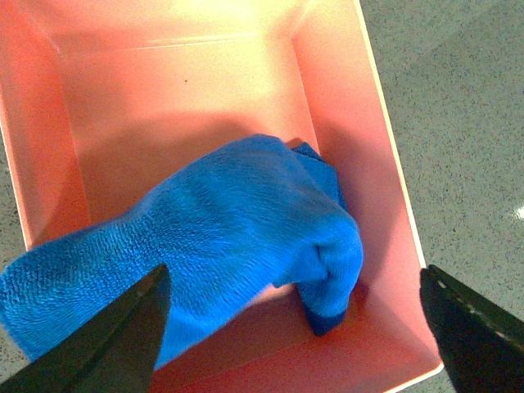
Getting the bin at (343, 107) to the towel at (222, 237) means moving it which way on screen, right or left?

left

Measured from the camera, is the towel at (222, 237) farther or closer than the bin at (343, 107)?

closer

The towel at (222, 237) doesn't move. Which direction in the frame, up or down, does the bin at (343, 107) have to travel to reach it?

down

